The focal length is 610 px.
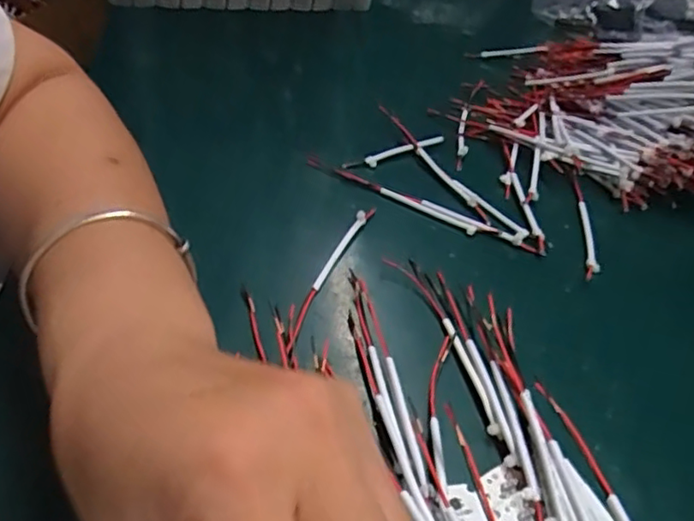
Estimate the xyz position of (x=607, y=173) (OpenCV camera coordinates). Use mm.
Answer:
(200, -67, 470)

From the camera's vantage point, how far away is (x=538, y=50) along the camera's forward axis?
24.37 inches

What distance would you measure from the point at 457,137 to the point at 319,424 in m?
0.40

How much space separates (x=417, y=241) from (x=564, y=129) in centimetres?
18.8

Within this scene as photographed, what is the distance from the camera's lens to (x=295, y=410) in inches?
5.66

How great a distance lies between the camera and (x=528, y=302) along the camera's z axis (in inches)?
14.91

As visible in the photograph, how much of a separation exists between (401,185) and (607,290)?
0.524 ft

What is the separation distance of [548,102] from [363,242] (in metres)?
0.24

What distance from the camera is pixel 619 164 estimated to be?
463 mm

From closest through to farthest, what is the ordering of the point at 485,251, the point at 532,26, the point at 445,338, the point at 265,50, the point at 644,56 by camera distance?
the point at 445,338 < the point at 485,251 < the point at 644,56 < the point at 265,50 < the point at 532,26

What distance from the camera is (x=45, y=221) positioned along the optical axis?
0.24m

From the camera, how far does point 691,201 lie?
1.509 feet

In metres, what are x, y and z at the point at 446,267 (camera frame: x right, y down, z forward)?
(0.064, 0.005, 0.393)

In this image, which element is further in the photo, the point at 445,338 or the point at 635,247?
the point at 635,247

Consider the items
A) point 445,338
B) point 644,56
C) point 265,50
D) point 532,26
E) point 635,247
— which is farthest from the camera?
point 532,26

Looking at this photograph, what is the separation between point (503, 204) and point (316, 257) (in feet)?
0.48

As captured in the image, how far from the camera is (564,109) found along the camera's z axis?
52.7 cm

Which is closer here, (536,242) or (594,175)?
(536,242)

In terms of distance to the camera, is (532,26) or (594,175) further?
(532,26)

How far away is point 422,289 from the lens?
36.7cm

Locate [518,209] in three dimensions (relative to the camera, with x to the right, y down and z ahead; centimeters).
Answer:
(12.3, -3.6, 43.8)

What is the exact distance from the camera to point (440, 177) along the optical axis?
1.530ft

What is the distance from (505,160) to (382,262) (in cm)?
17.7
